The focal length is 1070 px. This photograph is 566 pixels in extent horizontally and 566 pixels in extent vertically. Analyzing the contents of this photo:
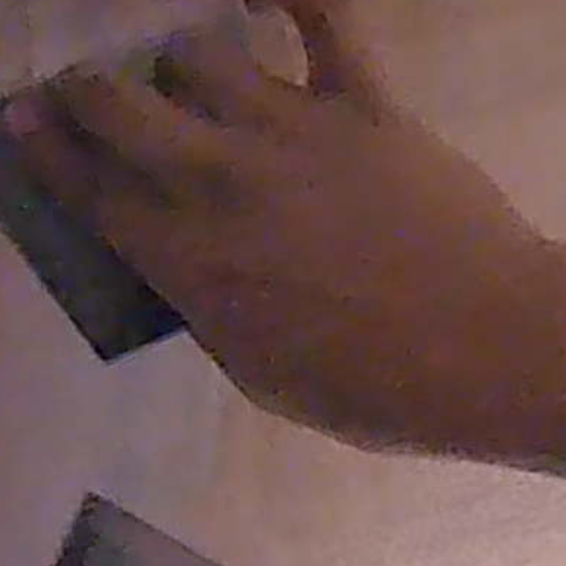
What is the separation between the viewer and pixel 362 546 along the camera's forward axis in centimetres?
64.6

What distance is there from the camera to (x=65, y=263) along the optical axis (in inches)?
12.75

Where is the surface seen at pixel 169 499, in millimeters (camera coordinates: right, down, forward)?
(-56, 106, 518)

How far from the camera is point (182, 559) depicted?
0.302m

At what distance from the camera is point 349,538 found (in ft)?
2.098

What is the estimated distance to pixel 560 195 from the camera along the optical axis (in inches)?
19.17

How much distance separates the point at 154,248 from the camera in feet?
0.980

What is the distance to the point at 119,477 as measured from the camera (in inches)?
19.79

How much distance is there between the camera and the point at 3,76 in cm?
35.9

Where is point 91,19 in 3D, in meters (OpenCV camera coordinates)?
(-0.062, -0.083, 0.356)

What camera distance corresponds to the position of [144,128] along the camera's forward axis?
29.9 centimetres
